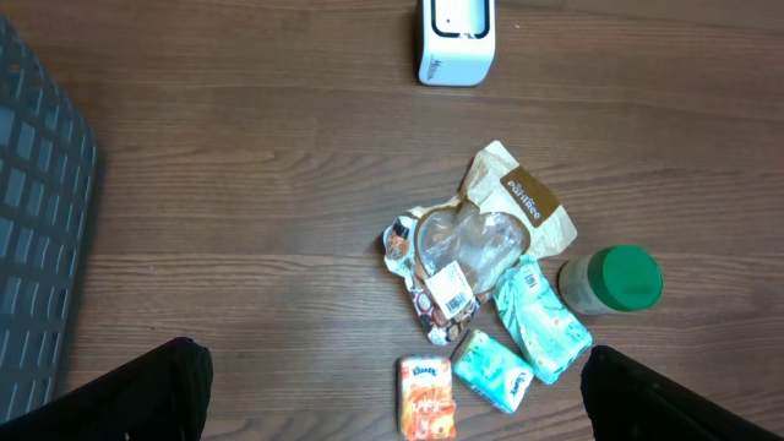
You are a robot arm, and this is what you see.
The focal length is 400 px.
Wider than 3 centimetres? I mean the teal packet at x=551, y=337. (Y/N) Y
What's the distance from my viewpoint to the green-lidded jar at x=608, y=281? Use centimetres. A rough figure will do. Somewhere near 39 centimetres.
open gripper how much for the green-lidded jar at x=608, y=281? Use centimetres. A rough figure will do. Probably around 6 centimetres.
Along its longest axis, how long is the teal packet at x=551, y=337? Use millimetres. Roughly 112 millimetres.
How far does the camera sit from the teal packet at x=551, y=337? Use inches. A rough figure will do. About 17 inches.
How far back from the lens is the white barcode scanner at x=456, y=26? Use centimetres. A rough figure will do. Maybe 47 centimetres.
